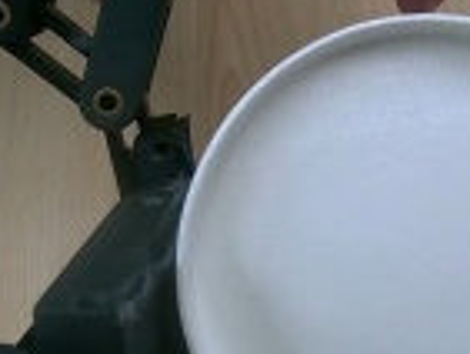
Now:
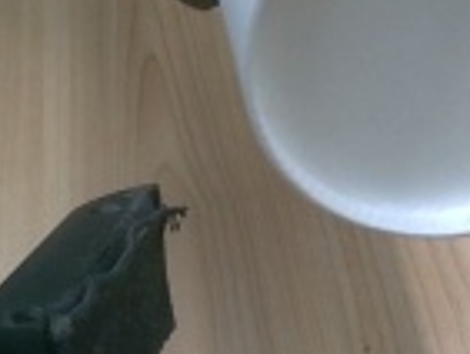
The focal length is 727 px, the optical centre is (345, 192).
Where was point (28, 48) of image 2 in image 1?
hidden
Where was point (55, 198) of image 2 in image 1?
hidden
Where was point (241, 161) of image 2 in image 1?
hidden
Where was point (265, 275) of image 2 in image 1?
hidden
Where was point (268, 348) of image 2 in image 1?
out of view
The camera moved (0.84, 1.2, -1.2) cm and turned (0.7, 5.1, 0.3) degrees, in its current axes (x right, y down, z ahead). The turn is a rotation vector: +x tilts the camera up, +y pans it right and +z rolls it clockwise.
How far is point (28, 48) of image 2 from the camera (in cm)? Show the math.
In image 1: hidden, so can't triangulate
Depth by eye ≈ 31.6 cm
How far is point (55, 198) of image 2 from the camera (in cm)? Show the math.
In image 1: hidden, so can't triangulate
Depth by eye ≈ 26.7 cm
